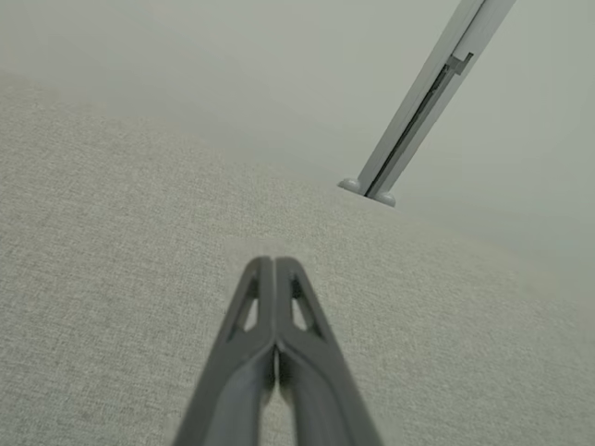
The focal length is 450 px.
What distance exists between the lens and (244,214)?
0.355 m

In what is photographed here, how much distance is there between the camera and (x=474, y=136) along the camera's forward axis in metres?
0.791

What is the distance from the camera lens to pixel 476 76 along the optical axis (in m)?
0.734

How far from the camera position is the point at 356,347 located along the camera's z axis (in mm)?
281

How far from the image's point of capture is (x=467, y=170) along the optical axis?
82.8 cm

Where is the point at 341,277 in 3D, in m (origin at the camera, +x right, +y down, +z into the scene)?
(0.032, 0.040, 0.334)

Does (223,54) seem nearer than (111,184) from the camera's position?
No

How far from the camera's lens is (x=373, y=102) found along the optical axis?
76.1cm

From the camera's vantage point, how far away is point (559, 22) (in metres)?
0.688

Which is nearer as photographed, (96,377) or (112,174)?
(96,377)

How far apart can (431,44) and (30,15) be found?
2.030 feet

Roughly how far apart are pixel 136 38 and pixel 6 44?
213mm

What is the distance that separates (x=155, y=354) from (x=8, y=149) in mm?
197

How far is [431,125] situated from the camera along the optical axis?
78.1 centimetres

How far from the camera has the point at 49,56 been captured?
716mm

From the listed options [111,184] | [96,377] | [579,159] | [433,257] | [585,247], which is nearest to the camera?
[96,377]

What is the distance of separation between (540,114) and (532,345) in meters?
0.537

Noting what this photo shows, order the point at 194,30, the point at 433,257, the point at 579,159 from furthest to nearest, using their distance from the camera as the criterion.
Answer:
1. the point at 579,159
2. the point at 194,30
3. the point at 433,257

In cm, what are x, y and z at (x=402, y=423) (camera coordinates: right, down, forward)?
(5.9, 11.2, 25.0)

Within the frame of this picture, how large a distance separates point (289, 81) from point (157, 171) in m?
0.438

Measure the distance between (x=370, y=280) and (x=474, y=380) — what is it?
0.327ft

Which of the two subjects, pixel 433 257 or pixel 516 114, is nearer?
pixel 433 257

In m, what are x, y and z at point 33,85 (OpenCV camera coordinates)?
(-0.247, -0.129, 0.418)
